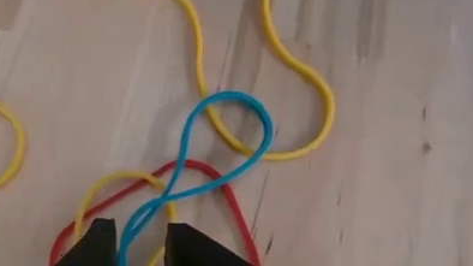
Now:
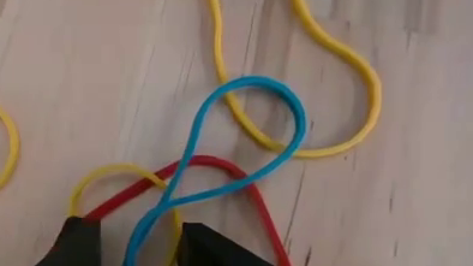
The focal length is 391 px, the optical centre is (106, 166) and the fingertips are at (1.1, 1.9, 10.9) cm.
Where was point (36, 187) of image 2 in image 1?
[41, 181]
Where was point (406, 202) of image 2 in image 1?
[352, 200]
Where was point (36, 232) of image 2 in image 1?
[39, 220]
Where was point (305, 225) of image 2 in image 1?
[268, 216]
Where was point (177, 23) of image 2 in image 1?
[164, 43]
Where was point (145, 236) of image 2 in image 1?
[137, 227]
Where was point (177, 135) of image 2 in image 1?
[165, 141]
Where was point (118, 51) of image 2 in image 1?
[113, 66]
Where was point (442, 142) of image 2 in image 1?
[381, 149]
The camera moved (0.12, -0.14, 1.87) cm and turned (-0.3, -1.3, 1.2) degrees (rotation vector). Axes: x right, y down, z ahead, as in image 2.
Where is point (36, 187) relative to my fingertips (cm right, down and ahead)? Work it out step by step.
Same point in image 1: (41, 181)
Lens distortion: small
With the camera's turn undone = (41, 181) rotated by (0.3, 1.3, -1.2) degrees = (50, 180)
Disparity in x = 50 - 36 = 14 px
Pixels from centre = 50 - 106 = -56 px
Depth = (focal length · move right - pixels from centre · move ahead) / disparity = (391 · 0.12 - (-56) · 1.87) / 14 = (46.92 - (-104.72)) / 14 = 151.64 / 14 = 10.8 cm
Right of the camera = (x - centre x) · depth / focal length = (36 - 106) · 10.8 / 391 = -1.9 cm
Down from the camera = (y - centre y) · depth / focal length = (187 - 166) · 10.8 / 391 = 0.6 cm
From the fingertips = (right, down, depth) - fingertips = (-1.9, 0.6, 10.8) - (1.1, 1.9, 10.9) = (-3.0, -1.3, -0.1) cm
Between the fingers? maybe
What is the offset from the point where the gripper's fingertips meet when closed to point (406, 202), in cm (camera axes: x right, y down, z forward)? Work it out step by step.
Same point in image 1: (352, 200)
Lens distortion: small
With the camera's turn undone = (352, 200) rotated by (0.3, 1.3, -1.2) degrees = (365, 193)
Disparity in x = 365 - 406 = -41 px
Pixels from centre = 365 - 106 = 259 px
Depth = (focal length · move right - pixels from centre · move ahead) / disparity = (391 · 0.12 - 259 · 1.87) / (-41) = (46.92 - 484.33) / (-41) = -437.41 / (-41) = 10.7 cm
Right of the camera = (x - centre x) · depth / focal length = (406 - 106) · 10.7 / 391 = 8.2 cm
Down from the camera = (y - centre y) · depth / focal length = (202 - 166) · 10.7 / 391 = 1.0 cm
From the fingertips = (right, down, depth) - fingertips = (8.2, 1.0, 10.7) - (1.1, 1.9, 10.9) = (7.1, -0.9, -0.2) cm
Between the fingers? no
